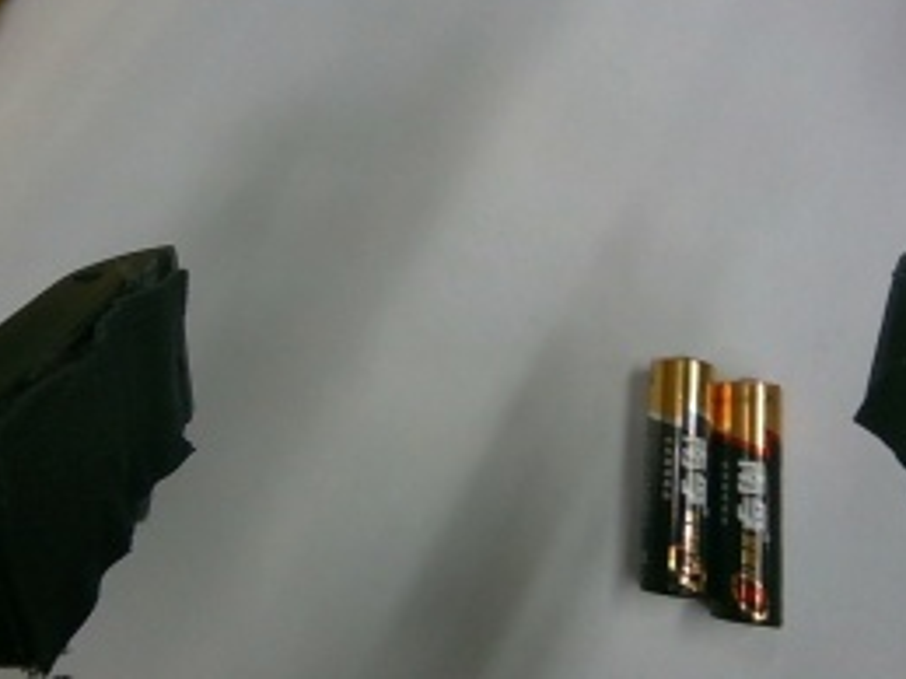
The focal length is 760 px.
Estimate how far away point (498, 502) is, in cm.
16.7
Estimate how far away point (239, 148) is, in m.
0.193
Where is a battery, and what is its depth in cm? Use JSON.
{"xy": [673, 561], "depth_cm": 15.2}
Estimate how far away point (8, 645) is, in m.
0.063
